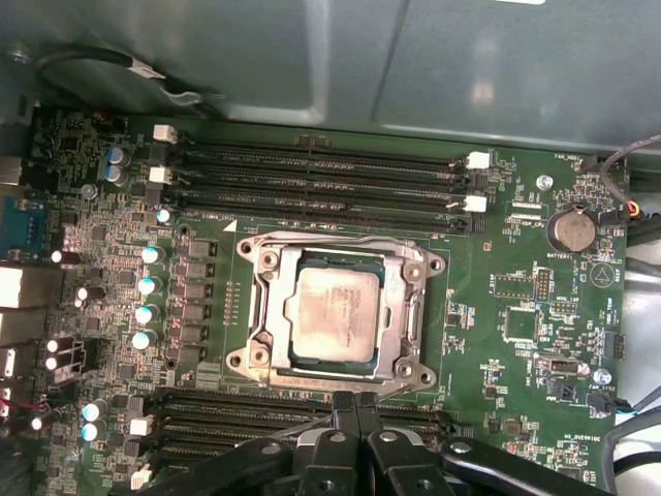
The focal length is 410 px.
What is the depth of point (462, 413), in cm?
20.1
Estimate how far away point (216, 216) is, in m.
0.204
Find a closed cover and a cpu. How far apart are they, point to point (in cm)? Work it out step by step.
Closed cover: pixel (406, 323), depth ≈ 19.6 cm
Cpu: pixel (333, 312), depth ≈ 19.4 cm
Gap in the image plane ≈ 3.6 cm
Depth gap = 19.6 − 19.4 = 0.2 cm
Distance = √(gap in the image plane² + depth gap²) = √(3.6² + 0.2²) = 3.6 cm
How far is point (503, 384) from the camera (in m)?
0.201
